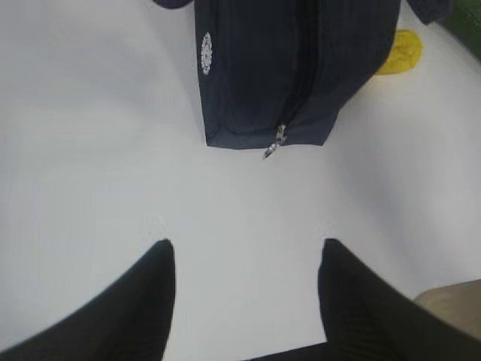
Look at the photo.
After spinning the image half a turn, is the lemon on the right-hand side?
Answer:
No.
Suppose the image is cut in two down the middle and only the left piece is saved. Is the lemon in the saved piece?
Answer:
No.
